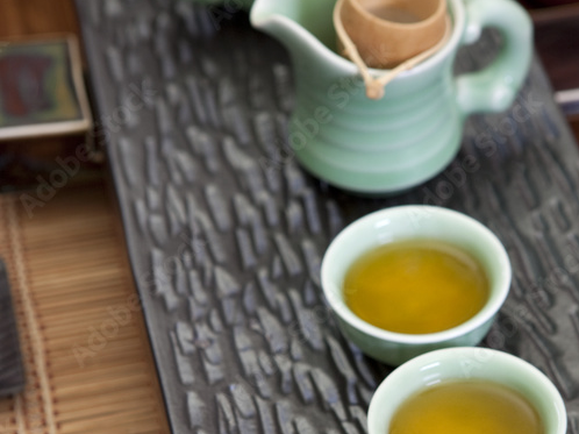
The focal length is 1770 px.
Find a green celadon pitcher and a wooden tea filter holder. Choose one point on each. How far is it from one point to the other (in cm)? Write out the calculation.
Green celadon pitcher: pixel (408, 99), depth ≈ 72.0 cm
Wooden tea filter holder: pixel (392, 5), depth ≈ 73.7 cm
Gap across the image ≈ 4.2 cm
Depth gap = 73.7 - 72.0 = 1.7 cm
Straight-line distance = √(gap across the image² + depth gap²) = √(4.2² + 1.7²) = 4.5 cm
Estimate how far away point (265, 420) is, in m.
0.686
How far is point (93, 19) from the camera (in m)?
0.853
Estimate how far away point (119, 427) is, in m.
0.794
